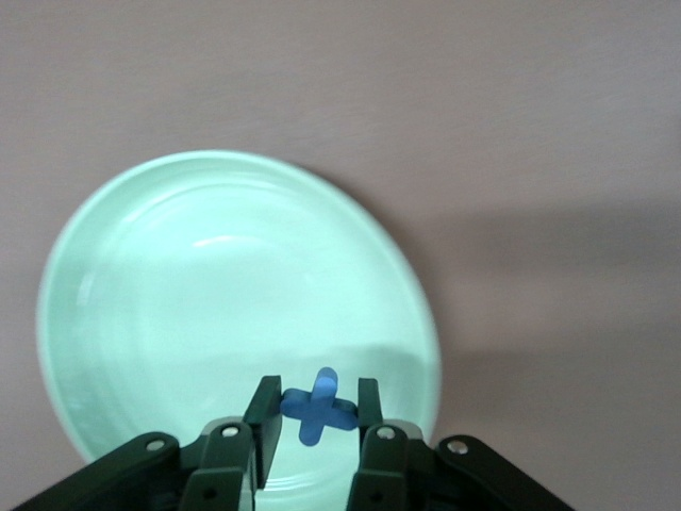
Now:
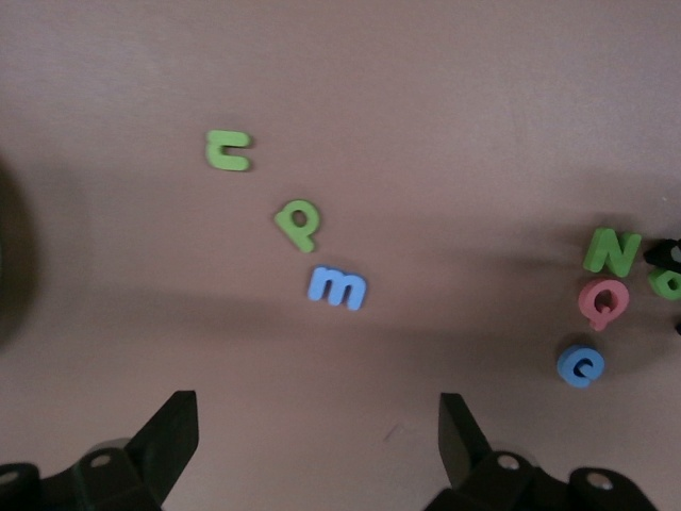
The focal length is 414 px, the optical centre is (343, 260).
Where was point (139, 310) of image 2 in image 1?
[599, 397]
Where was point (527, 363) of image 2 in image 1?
out of view
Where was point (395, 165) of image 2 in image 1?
out of view
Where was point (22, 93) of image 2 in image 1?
[425, 134]
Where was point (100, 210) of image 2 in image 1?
[535, 265]
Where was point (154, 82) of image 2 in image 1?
[605, 65]
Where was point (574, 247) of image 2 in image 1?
out of view
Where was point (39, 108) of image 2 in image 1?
[447, 147]
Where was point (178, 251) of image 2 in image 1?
[655, 302]
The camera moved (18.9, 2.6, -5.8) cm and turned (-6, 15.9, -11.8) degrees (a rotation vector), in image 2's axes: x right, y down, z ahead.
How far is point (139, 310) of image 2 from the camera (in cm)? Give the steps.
Same point in image 1: (599, 397)
Lens distortion: small
Without the rotation = (599, 397) rotated by (6, -15.9, 11.8) degrees = (432, 370)
Parallax in x = 432 − 139 = 293 px
Pixels from centre = 432 − 343 = 89 px
Depth = (focal length × move right − pixels from centre × move ahead) ÷ parallax = (414 × 18.9 − 89 × (-5.8)) ÷ 293 = (7824.6 − (-516.2)) ÷ 293 = 8340.8 ÷ 293 = 28.5 cm
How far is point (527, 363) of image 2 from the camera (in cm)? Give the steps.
Same point in image 1: out of view, so can't triangulate
Depth ≈ 31.1 cm
